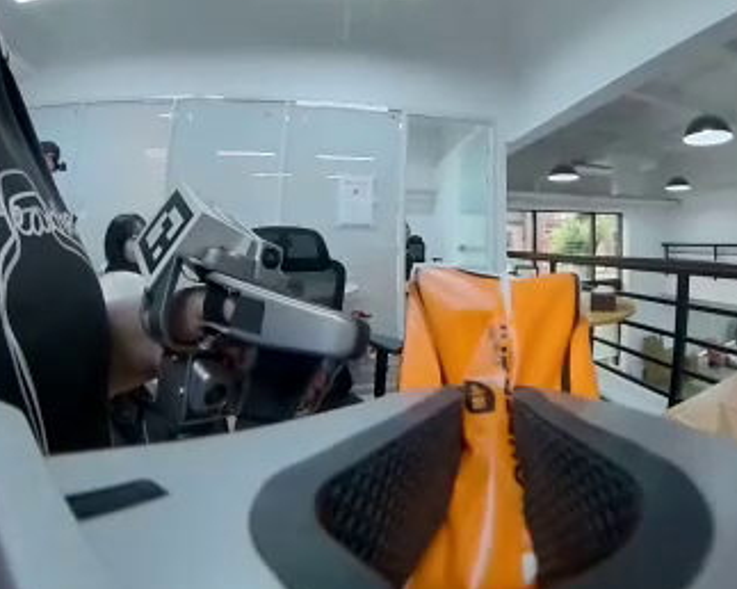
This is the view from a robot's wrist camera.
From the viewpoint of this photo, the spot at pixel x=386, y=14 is 111.5 in away.
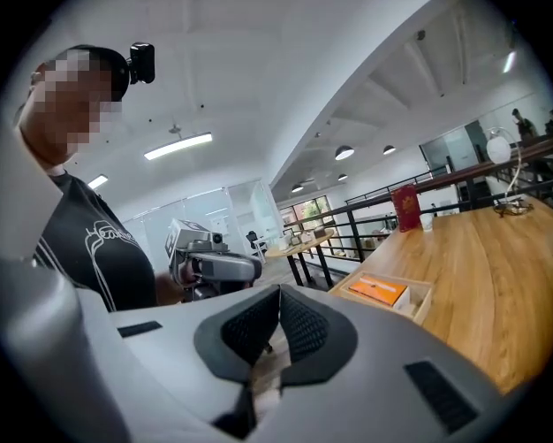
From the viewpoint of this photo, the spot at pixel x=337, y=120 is 135.6 in away.
